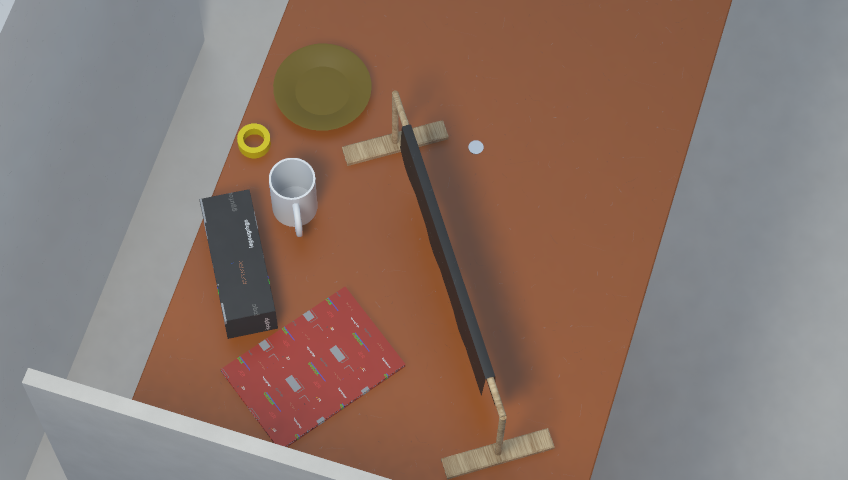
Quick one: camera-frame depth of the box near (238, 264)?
3.08 m
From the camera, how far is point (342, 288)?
3.14 m
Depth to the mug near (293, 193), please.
3.20 m
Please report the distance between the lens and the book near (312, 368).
3.09 m
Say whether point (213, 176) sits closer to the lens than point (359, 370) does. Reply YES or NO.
NO
